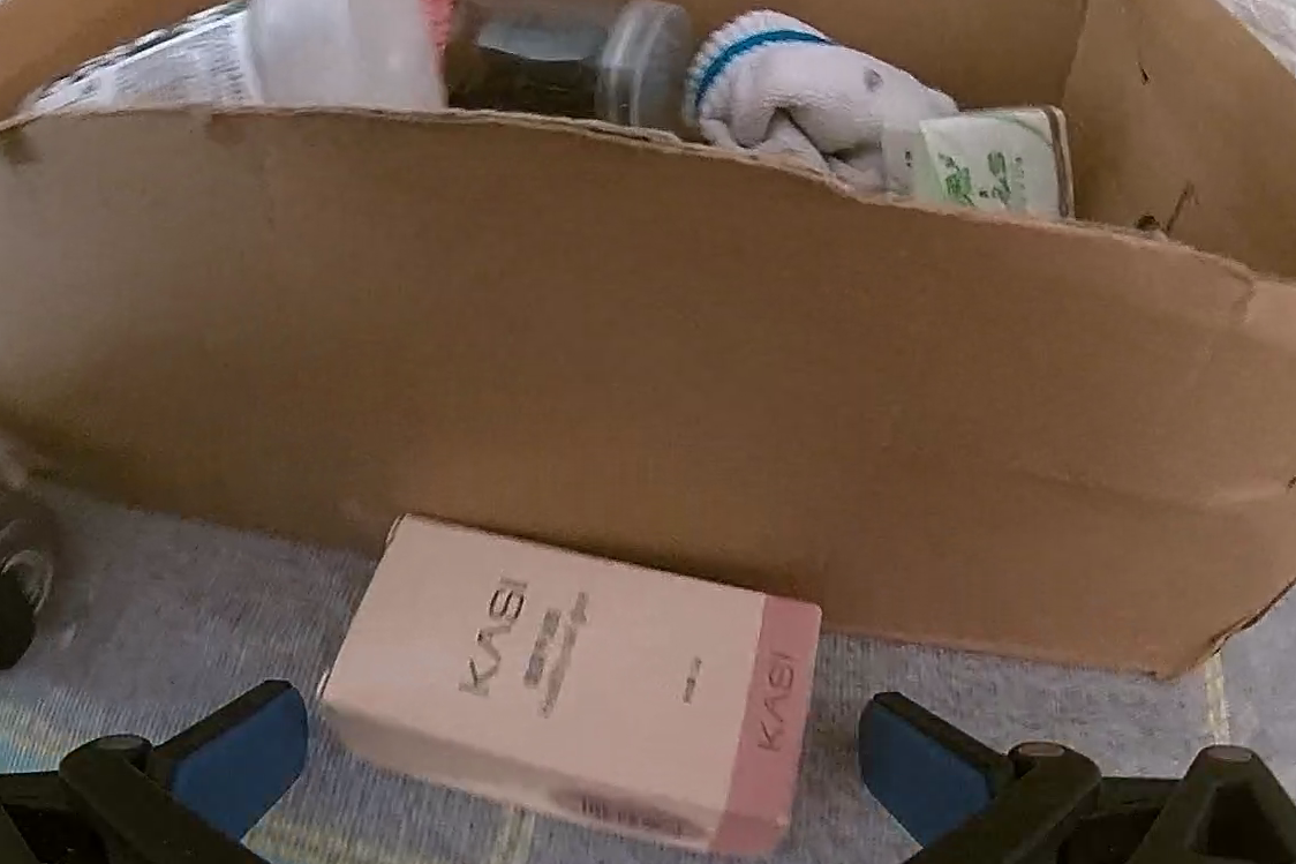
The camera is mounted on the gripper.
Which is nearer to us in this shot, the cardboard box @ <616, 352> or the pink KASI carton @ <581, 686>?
The closer one is the cardboard box.

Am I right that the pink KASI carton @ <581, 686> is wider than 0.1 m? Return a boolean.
False

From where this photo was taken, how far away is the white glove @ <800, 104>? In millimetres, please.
About 220 mm.

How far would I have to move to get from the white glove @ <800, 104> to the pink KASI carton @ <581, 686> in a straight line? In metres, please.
Approximately 0.177 m.

